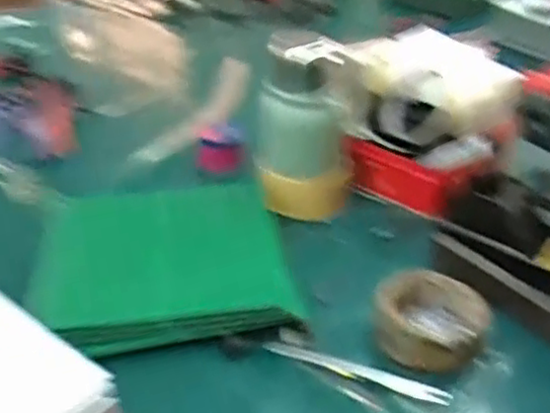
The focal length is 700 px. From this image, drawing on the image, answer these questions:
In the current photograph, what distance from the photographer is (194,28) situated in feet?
3.967

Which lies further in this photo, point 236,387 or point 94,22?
point 94,22

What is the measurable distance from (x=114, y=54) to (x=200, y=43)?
14.8 centimetres

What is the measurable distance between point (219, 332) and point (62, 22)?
0.803 metres

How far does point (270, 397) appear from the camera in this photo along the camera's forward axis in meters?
0.533

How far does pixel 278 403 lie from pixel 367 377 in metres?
0.081

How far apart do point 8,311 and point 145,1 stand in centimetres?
101.9

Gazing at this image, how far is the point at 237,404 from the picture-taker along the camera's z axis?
52.3cm

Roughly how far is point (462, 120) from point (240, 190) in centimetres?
24.8

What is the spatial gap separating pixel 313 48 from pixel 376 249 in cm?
20.8

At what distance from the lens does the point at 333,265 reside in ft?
2.260

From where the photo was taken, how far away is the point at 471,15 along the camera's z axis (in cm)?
134.2

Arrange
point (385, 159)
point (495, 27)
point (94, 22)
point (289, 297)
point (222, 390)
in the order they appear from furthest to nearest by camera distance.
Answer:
1. point (495, 27)
2. point (94, 22)
3. point (385, 159)
4. point (289, 297)
5. point (222, 390)

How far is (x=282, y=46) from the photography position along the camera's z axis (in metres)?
0.711

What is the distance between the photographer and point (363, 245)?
0.711 metres

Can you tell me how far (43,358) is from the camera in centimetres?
47.6

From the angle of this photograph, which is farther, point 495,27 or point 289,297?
point 495,27

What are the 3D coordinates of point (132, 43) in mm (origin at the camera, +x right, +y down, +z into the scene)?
(-238, -272, 1178)

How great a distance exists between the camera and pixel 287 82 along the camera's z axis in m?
0.701

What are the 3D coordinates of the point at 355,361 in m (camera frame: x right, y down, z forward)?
(0.067, 0.128, 0.580)

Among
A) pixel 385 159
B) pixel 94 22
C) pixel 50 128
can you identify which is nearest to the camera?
pixel 385 159

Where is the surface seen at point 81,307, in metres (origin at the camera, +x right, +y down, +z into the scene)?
(-0.162, 0.085, 0.589)

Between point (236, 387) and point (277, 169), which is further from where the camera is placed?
point (277, 169)
